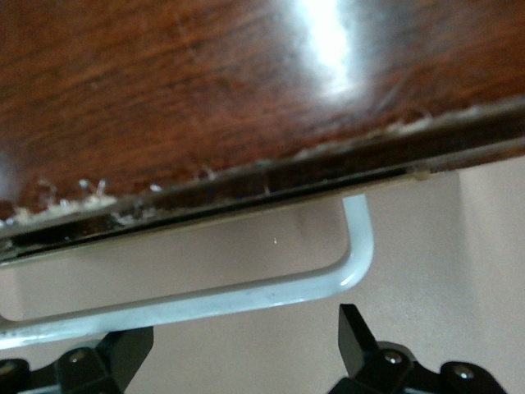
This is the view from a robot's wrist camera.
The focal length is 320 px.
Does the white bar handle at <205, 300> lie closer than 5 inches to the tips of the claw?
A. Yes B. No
A.

